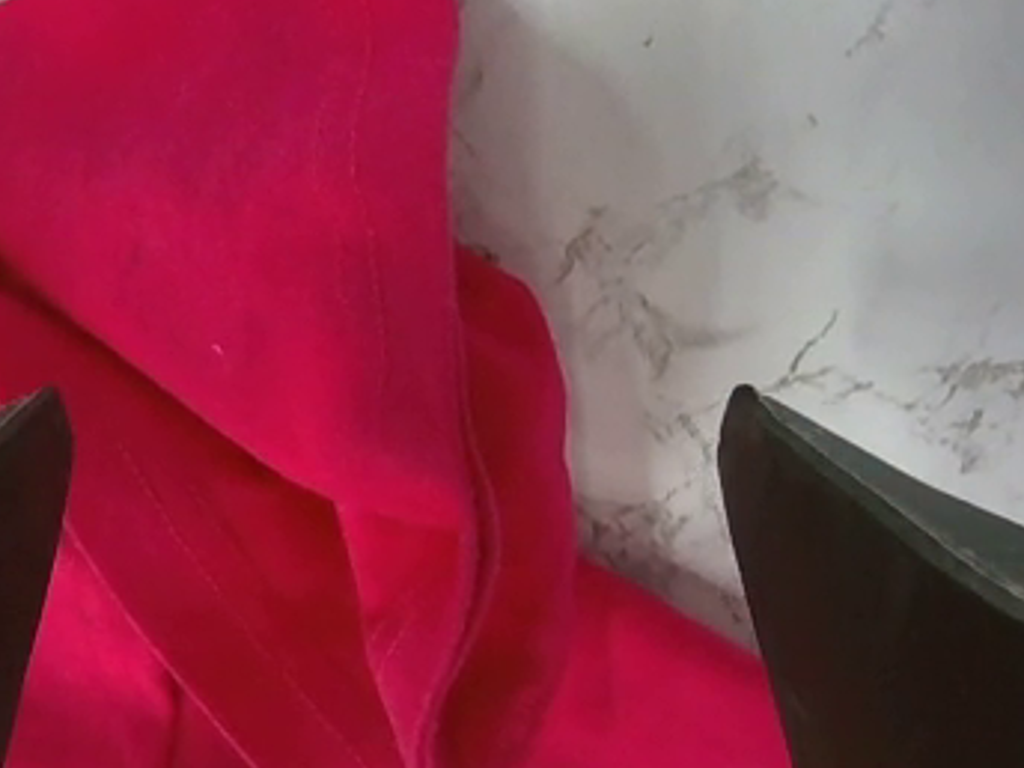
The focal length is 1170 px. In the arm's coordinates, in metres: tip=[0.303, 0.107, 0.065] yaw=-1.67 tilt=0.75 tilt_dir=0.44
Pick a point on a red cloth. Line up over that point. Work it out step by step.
Red cloth: pixel (346, 724)
Where the gripper would land: (431, 394)
Offset right in the image: about -0.022 m
Offset up in the image: about -0.066 m
Image right, in the arm's axes = (cos(yaw), sin(yaw)) = (cos(-1.67), sin(-1.67)) = (-0.099, -0.995)
Image up, in the arm's axes = (-sin(yaw), cos(yaw)) = (0.995, -0.099)
Move = offset right * image right + offset up * image up = -0.022 * (-0.099, -0.995) + (-0.066) * (0.995, -0.099) = (-0.063, 0.028) m
New position = tip + move = (0.303, 0.107) + (-0.063, 0.028) = (0.240, 0.135) m
Distance to move = sqrt((-0.063)^2 + 0.028^2) = 0.069 m
Already lined up (within 0.02 m)? 0.069 >= 0.02, so no
